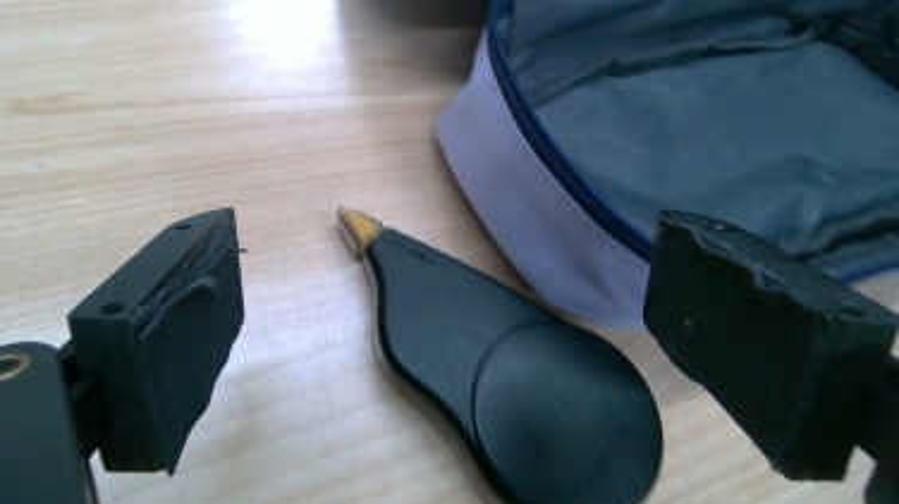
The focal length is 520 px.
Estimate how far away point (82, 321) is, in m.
0.063
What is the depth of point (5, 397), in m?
0.056
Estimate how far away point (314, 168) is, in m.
0.165
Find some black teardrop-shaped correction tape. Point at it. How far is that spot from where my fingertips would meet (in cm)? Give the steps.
Where the fingertips would meet: pixel (436, 264), depth ≈ 11.4 cm
Black teardrop-shaped correction tape: pixel (539, 392), depth ≈ 12.5 cm
Ahead = object depth - fingertip depth = 12.5 - 11.4 = 1.1 cm
Right of the fingertips ≈ 2.6 cm
Down from the fingertips ≈ 3.2 cm
Distance = √(ahead² + right² + down²) = √(1.1² + 2.6² + 3.2²) = 4.3 cm
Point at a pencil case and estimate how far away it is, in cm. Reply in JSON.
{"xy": [682, 84], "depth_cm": 20.3}
